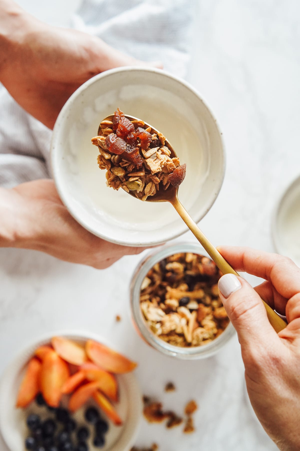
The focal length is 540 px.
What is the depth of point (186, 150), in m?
0.430
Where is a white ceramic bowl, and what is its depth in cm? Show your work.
Pixel: (166, 118)
Edge pixels: (102, 237), (167, 74)
Size in the image = √((167 − 102)² + (237 − 74)²) = 175 px
Physical size ≈ 13.7 cm
Depth = focal length × physical size / size in the image = 540 × 13.7 / 175 = 42.3 cm
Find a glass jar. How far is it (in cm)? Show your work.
Pixel: (141, 318)
Edge pixels: (149, 254), (190, 359)
Size in the image = √((190 − 149)² + (359 − 254)²) = 113 px
Physical size ≈ 10.2 cm
Depth = focal length × physical size / size in the image = 540 × 10.2 / 113 = 48.7 cm
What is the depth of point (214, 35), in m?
0.537
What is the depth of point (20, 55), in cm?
46.7
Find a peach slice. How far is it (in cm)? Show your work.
Pixel: (53, 378)
Edge pixels: (51, 406), (54, 351)
Size in the image = √((54 − 51)² + (406 − 351)²) = 55 px
Physical size ≈ 5.2 cm
Depth = focal length × physical size / size in the image = 540 × 5.2 / 55 = 51.1 cm
